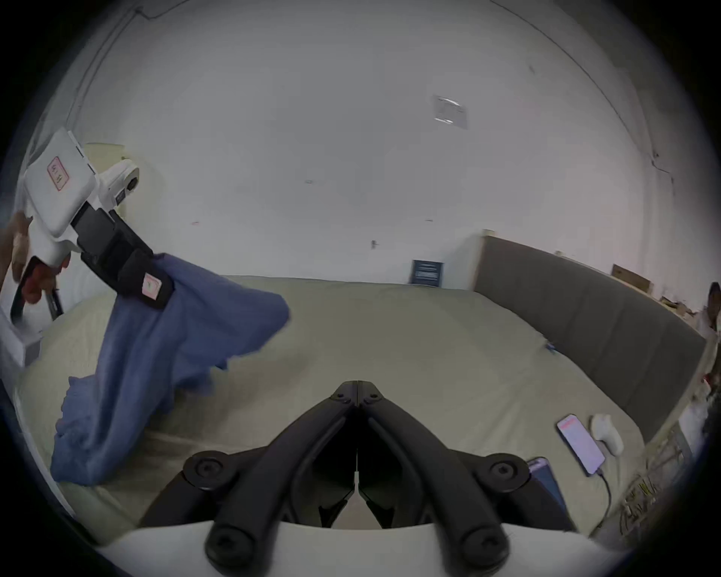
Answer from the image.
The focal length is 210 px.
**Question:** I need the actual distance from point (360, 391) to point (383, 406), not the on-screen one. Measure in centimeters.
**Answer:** ~1.7 cm

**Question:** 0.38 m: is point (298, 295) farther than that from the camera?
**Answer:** yes

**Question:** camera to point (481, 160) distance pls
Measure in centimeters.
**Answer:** ~92.1 cm

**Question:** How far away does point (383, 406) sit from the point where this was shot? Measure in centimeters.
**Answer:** ~8.1 cm

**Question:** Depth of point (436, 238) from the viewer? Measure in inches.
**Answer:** ~41.6 in

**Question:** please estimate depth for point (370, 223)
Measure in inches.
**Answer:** ~39.5 in

